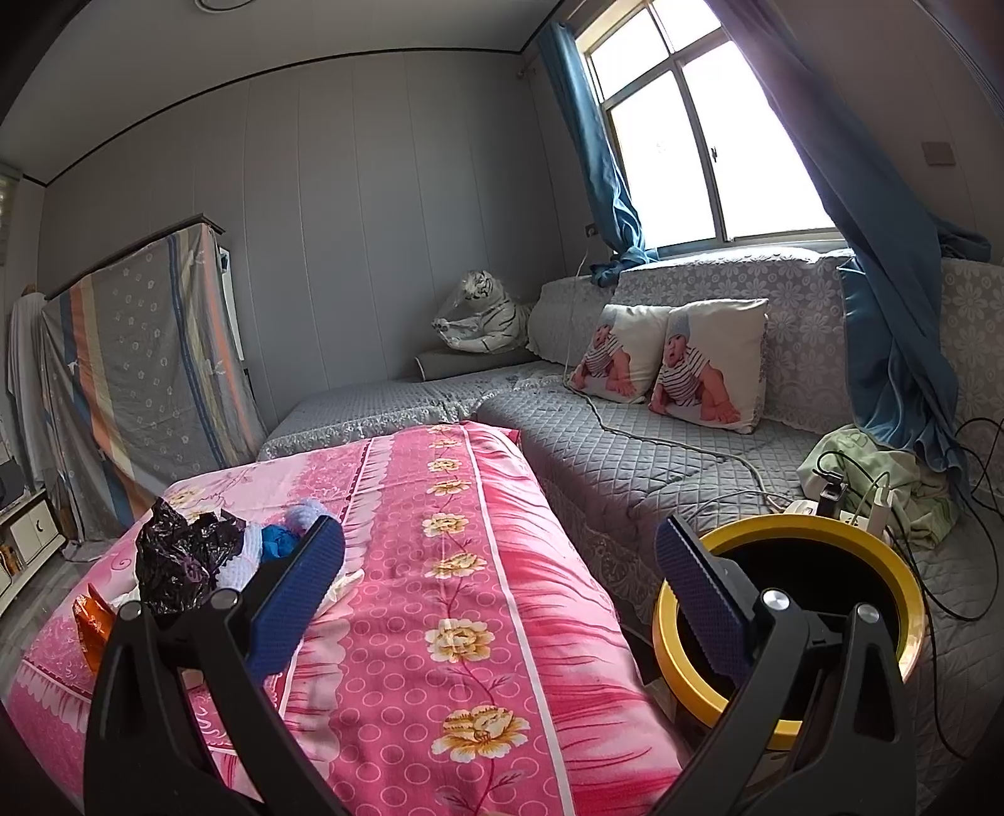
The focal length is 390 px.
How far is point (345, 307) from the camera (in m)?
2.252
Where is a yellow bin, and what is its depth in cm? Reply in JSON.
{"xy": [785, 539], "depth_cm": 32.1}
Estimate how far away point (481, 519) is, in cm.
41.1
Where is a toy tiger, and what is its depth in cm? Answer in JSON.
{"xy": [496, 327], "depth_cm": 232.0}
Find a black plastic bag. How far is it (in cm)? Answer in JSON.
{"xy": [193, 550], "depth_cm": 23.3}
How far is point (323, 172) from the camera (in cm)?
200.5
